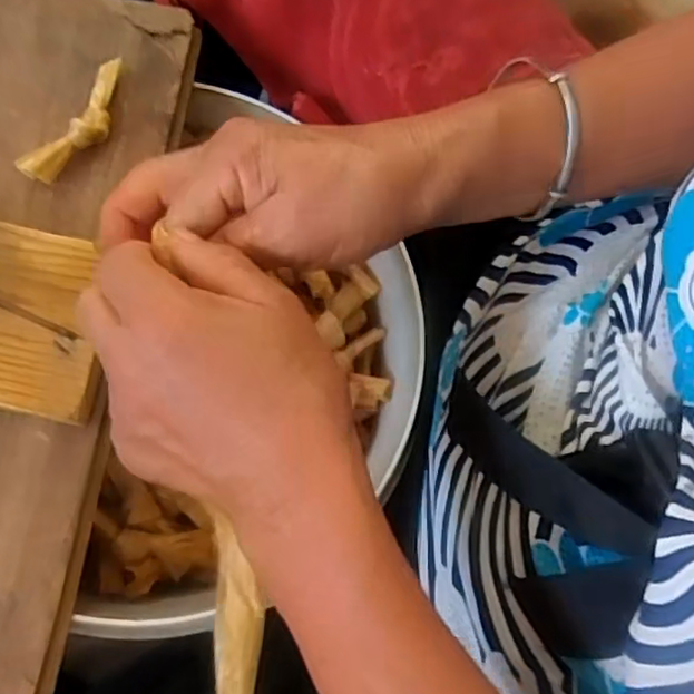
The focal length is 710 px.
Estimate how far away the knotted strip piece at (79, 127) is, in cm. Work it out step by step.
Edge pixels: (121, 59), (20, 172)
True span ≈ 8.1 cm
Span in the image = √((121 − 20)² + (172 − 59)²) = 152 px
Distance = focal length × true span ÷ span in the image = 710 × 8.1 ÷ 152 = 37.8 cm
